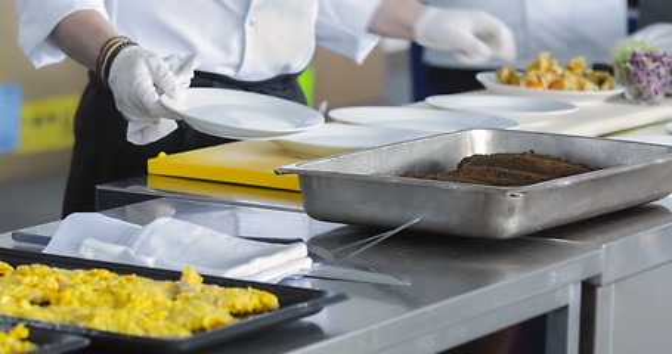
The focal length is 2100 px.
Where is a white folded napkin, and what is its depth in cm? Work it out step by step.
Pixel: (177, 248)
Opposite edges: (56, 233), (310, 263)
Size in the image = √((310 - 56)² + (263 - 233)²) = 256 px
True size ≈ 29.2 cm
Depth = focal length × true size / size in the image = 2100 × 29.2 / 256 = 239.5 cm
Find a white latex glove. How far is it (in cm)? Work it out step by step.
Pixel: (465, 34)
Opposite edges: (415, 22), (514, 46)
Size in the image = √((514 - 415)² + (46 - 22)²) = 102 px
True size ≈ 17.4 cm
Depth = focal length × true size / size in the image = 2100 × 17.4 / 102 = 358.2 cm
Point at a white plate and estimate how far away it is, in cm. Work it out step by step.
Pixel: (420, 118)
Opposite edges: (330, 114), (517, 124)
Size in the image = √((517 - 330)² + (124 - 114)²) = 187 px
True size ≈ 28.5 cm
Depth = focal length × true size / size in the image = 2100 × 28.5 / 187 = 320.1 cm
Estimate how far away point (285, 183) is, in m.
2.820
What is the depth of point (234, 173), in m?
2.863
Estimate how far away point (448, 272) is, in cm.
239.9
